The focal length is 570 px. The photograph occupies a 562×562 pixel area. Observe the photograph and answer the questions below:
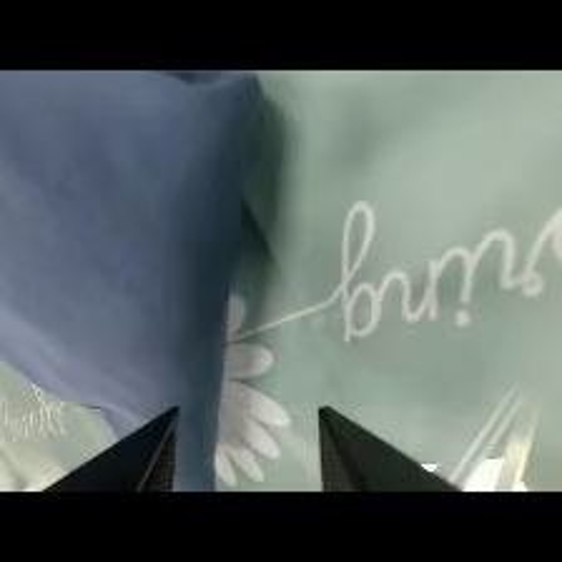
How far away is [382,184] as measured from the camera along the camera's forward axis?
0.520 feet

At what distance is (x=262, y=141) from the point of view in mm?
179

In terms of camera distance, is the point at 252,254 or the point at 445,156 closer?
the point at 445,156

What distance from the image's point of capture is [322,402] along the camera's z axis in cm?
21.0

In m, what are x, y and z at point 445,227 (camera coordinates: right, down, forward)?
(0.053, -0.022, 0.152)

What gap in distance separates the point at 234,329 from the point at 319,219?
65mm

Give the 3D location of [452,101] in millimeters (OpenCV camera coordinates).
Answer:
(50, -51, 139)

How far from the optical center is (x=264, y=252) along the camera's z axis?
7.74 inches

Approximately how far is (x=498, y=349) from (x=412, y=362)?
27 mm

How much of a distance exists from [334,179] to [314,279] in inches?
1.37

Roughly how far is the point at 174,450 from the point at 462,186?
0.375 ft

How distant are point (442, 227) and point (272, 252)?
6.0 centimetres

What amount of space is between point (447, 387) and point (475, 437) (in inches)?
0.68

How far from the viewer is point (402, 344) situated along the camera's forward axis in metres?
0.176

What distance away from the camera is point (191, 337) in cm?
20.7

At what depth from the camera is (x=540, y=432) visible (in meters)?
0.159

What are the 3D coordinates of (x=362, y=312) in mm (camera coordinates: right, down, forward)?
(37, 0, 181)

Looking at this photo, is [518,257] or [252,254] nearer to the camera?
[518,257]

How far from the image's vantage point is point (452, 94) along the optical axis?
0.138 m

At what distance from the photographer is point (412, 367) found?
17.8 cm
